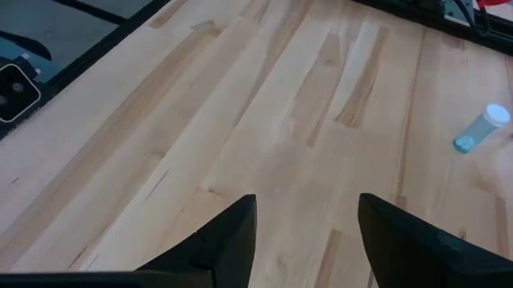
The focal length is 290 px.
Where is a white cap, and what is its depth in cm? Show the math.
Location: (496, 113)
Edge pixels: (485, 109), (508, 121)
Span in the image = sqrt((508 - 485)^2 + (121 - 109)^2) = 26 px
Physical span ≈ 2.6 cm
Depth = focal length * physical span / span in the image = 290 * 2.6 / 26 = 29.0 cm
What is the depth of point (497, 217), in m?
0.309
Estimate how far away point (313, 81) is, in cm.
38.0
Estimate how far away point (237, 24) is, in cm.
42.2
